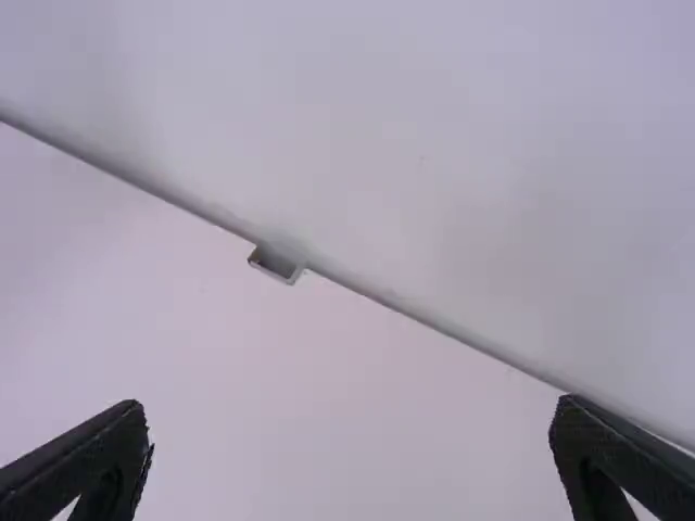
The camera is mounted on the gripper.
distant one of the spot at (270, 429), the spot at (85, 87)	spot at (85, 87)
more remote of the spot at (509, 150) and the spot at (405, 444)	spot at (405, 444)
est. distance the spot at (160, 279) to the spot at (270, 429) (centimeters)	21.0
the spot at (252, 141) distance from lens (centimeters)	44.9
depth at the spot at (160, 279) (centimeters)	48.0
